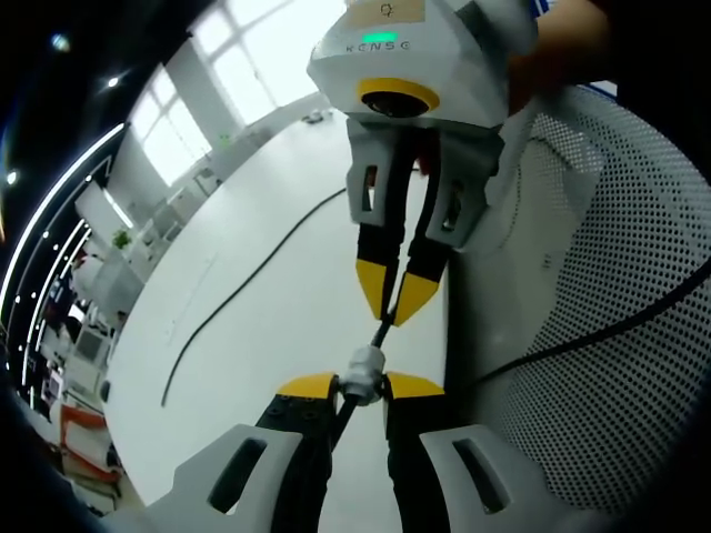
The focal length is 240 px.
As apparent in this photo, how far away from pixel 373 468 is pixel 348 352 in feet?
0.45

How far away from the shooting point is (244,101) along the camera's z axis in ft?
6.43

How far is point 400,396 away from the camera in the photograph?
0.267 ft

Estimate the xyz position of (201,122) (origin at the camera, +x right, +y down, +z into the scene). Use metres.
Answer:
(-1.975, -1.842, 2.038)

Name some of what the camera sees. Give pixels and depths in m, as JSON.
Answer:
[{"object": "gland", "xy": [360, 374], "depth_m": 0.109}]

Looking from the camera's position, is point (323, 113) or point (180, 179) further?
point (180, 179)

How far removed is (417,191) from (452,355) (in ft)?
0.99

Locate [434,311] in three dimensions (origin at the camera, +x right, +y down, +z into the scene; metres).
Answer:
(0.086, 0.048, 0.253)

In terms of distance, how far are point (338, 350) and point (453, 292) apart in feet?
0.50

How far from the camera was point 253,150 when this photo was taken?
1454 millimetres

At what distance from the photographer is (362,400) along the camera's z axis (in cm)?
10.5

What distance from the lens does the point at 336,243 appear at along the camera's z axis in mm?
392

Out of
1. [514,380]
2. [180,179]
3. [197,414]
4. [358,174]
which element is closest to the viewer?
[358,174]

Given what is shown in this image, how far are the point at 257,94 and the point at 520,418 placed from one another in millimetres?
3005

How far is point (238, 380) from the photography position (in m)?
0.28

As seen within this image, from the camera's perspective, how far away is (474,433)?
0.05m

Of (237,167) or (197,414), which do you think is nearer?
(197,414)

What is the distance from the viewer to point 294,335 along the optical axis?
301 mm
